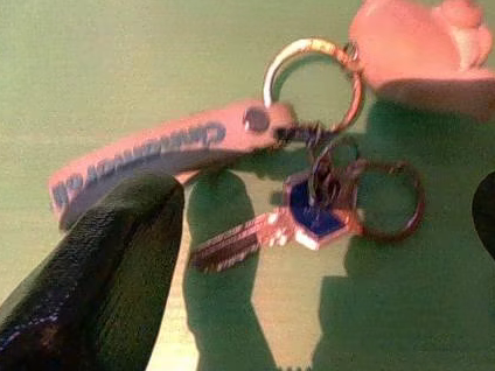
Do you know how wide the pink figure-shaped fob @ 425,48 is? (in inches) Tell me briefly.
Answer: Around 1.3 inches across.
Camera-to-strap tag @ 167,160 range? (in inches) Tell me briefly.
Answer: Somewhere near 4.4 inches.
How far away from the viewer does the pink figure-shaped fob @ 425,48 sit? (in inches) Answer in a sentence.
Answer: I'd say 4.3 inches.
